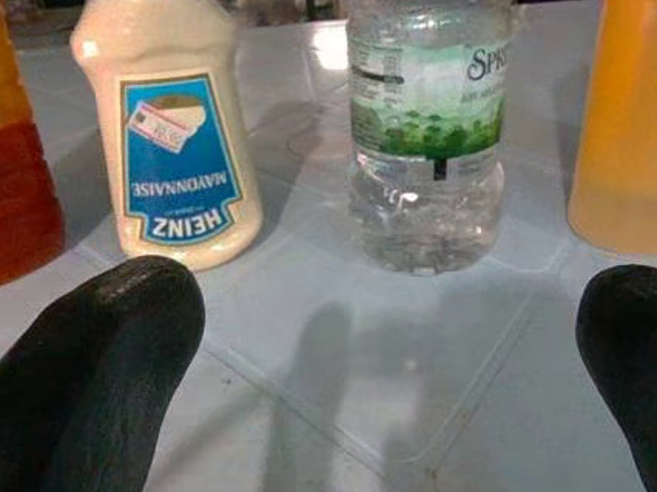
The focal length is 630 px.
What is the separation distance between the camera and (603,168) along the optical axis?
0.25 metres

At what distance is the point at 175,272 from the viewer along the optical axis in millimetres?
95

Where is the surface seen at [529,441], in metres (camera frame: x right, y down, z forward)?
(0.058, 0.056, 0.177)

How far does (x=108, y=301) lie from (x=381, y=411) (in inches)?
5.02

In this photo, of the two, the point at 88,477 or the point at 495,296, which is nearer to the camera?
the point at 88,477

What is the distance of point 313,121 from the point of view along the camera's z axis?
402mm

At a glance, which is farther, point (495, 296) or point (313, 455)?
point (495, 296)

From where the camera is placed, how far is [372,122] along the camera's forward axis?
0.22 m

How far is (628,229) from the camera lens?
24.9 centimetres

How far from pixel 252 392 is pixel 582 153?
0.17 meters

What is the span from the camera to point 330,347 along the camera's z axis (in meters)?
0.22

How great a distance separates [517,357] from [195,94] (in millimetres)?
145

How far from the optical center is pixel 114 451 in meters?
0.07

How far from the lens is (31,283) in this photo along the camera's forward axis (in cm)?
26.6

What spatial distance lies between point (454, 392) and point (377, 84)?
0.345ft

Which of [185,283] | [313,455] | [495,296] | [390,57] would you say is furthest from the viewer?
[495,296]

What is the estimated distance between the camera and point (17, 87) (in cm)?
25.0

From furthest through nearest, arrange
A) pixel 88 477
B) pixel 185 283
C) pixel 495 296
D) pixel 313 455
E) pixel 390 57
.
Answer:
1. pixel 495 296
2. pixel 390 57
3. pixel 313 455
4. pixel 185 283
5. pixel 88 477

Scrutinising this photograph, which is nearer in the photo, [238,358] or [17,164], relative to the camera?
[238,358]

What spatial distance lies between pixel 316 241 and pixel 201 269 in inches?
2.04

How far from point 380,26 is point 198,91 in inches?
2.75

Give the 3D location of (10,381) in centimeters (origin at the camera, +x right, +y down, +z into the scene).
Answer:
(-3.3, 1.4, 6.6)

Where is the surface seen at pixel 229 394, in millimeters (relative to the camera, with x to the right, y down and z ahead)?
(-32, 47, 202)
